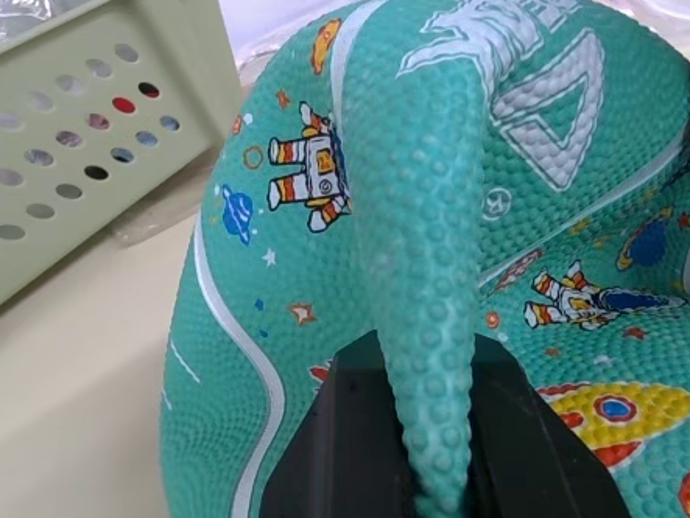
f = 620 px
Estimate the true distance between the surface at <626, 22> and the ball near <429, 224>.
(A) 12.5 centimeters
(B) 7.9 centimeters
B
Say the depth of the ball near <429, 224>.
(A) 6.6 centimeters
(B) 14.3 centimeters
A
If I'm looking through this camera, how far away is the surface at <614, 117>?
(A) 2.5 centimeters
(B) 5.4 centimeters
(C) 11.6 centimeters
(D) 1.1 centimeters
C
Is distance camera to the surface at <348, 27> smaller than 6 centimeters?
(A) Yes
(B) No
B
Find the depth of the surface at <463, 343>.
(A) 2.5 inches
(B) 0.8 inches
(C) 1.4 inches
A
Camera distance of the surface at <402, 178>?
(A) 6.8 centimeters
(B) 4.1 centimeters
A
